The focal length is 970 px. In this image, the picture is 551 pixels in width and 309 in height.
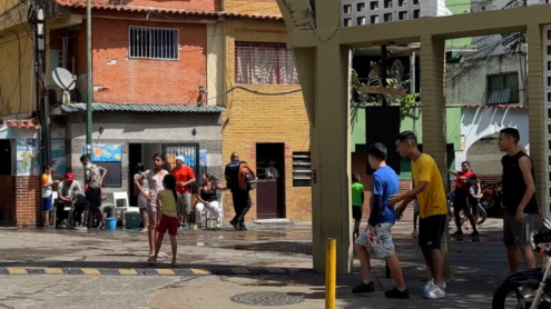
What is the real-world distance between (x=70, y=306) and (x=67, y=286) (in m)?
1.43

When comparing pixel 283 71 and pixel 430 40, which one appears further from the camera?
pixel 283 71

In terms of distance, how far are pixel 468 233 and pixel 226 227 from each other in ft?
20.5

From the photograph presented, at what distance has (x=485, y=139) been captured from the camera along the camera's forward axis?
33630 mm

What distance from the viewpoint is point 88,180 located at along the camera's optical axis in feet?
79.7

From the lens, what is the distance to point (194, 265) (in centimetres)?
1372

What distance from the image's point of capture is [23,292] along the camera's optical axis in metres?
10.6

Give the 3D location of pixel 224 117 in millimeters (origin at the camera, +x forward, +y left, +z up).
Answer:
(27756, 1463, 1062)

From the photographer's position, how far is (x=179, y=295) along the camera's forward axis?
1058 cm

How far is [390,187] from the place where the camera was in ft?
34.7

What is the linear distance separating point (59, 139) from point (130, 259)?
12040mm

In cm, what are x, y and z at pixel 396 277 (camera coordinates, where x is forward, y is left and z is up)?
(1036, -125, -128)

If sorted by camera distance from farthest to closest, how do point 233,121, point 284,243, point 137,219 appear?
point 233,121
point 137,219
point 284,243

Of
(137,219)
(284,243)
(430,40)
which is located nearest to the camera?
(430,40)

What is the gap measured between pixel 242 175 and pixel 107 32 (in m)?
6.26

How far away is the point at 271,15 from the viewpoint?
92.4 ft

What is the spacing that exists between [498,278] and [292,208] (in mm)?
16024

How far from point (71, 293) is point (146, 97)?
54.6 feet

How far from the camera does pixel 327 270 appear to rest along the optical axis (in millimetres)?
9291

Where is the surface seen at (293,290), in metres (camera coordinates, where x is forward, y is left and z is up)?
(11.05, -0.19, -1.53)

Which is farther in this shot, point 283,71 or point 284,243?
point 283,71

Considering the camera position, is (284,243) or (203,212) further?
(203,212)

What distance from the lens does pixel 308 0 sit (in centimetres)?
1246
